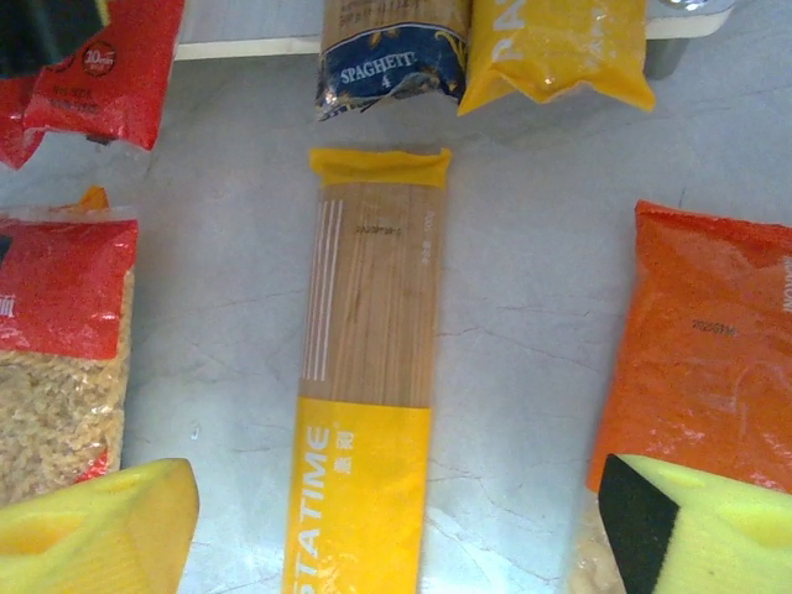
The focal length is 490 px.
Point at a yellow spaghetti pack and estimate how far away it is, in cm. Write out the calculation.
Location: (364, 413)
Edges: (303, 368), (432, 377)
Size in the image = √((432 - 303)² + (377 - 368)²) = 129 px
Real size ≈ 7.5 cm
Distance = focal length · real size / size in the image = 490 · 7.5 / 129 = 28.5 cm
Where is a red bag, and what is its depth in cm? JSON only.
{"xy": [105, 93], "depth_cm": 26.9}
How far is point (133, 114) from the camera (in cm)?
27.0
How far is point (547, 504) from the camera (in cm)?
26.6
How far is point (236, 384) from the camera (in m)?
0.33
